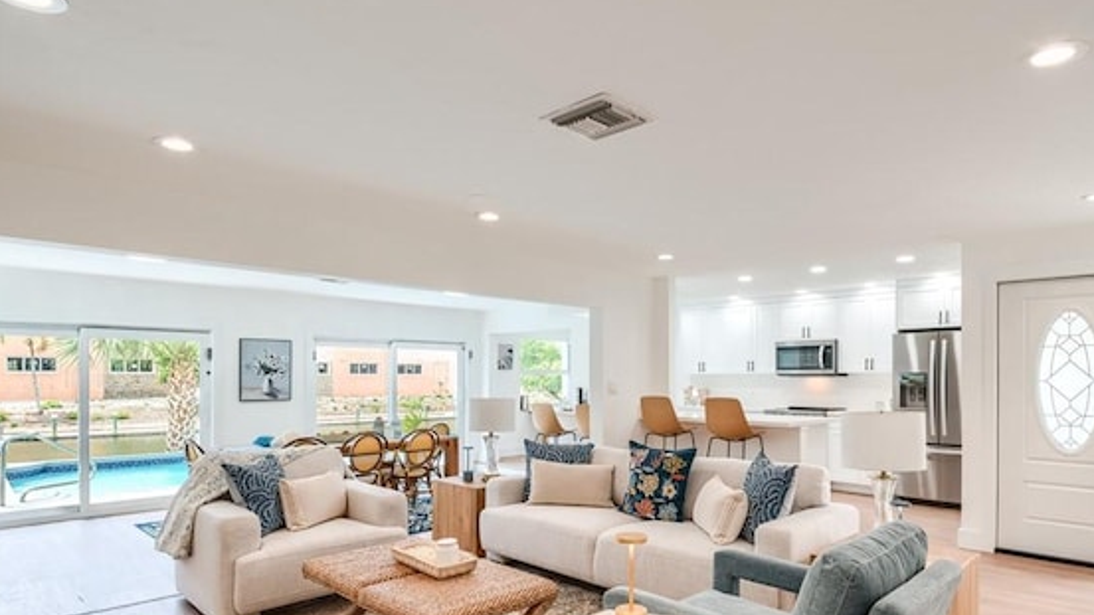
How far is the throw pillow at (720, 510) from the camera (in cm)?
352.1
